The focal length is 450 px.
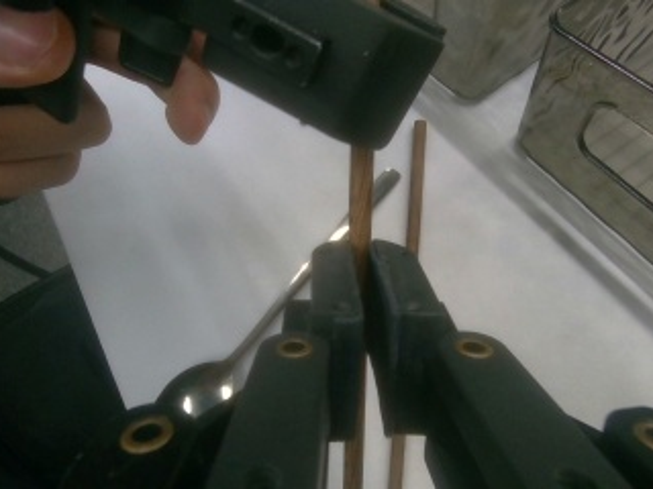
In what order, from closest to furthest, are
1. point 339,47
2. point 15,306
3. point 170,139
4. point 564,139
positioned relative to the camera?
1. point 339,47
2. point 564,139
3. point 170,139
4. point 15,306

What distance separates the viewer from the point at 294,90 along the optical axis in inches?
3.28

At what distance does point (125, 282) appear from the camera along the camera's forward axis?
0.790 ft

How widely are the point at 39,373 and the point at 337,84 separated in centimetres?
29.1

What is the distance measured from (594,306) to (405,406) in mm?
168

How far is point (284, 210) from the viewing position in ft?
0.804

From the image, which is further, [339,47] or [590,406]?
[590,406]

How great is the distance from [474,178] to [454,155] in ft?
0.058

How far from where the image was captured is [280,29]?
0.078 m

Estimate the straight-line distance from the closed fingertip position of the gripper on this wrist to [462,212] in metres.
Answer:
0.134

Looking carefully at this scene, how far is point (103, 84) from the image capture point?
0.310 m

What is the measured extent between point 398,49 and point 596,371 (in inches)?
6.85

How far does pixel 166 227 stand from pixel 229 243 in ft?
0.135

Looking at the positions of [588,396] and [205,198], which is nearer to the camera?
[588,396]

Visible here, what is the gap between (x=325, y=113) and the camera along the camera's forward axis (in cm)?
8.5

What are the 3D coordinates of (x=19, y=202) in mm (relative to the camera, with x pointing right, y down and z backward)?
(-767, -105, -1088)

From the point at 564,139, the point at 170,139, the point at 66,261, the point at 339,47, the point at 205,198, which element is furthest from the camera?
the point at 66,261

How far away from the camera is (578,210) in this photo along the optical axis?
0.219 m

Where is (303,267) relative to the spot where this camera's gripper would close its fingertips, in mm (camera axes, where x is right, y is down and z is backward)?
(-19, 6, -117)

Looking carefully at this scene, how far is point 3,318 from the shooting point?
0.331 metres

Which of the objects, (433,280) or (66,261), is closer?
(433,280)

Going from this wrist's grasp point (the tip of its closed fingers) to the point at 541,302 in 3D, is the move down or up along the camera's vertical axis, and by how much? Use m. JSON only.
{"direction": "down", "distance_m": 0.020}

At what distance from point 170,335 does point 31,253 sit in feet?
3.293

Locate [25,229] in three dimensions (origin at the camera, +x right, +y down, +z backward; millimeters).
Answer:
(-725, -37, -1051)

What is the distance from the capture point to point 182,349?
22.0cm

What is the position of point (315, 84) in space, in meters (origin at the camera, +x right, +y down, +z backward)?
(-0.002, -0.030, -0.083)

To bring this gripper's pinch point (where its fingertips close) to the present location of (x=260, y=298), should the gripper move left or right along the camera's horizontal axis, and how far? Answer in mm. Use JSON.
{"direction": "left", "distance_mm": 41}
